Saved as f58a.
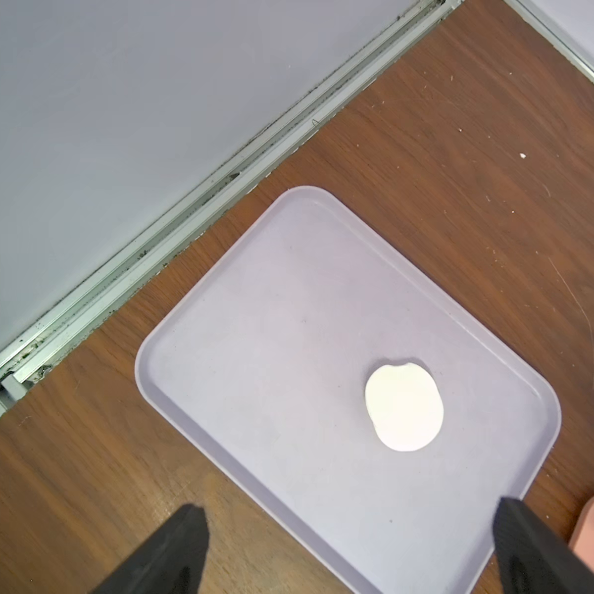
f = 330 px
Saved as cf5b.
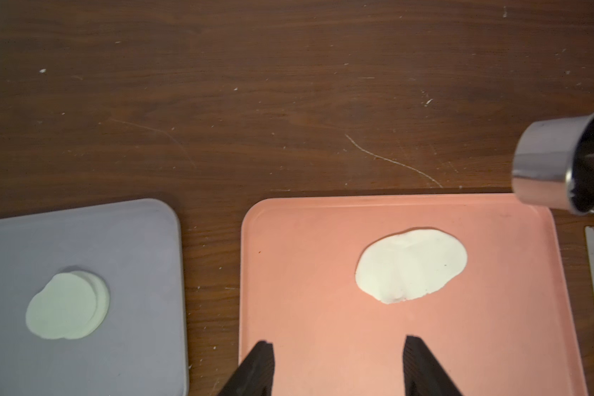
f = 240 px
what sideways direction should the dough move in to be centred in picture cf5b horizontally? Left.
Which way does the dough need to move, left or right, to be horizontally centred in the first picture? Left.
